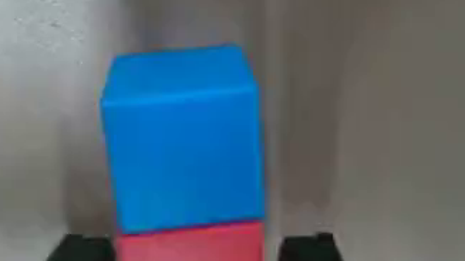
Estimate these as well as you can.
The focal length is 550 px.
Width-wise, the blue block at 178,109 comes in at 3.4 cm.
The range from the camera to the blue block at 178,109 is 12.1 cm.
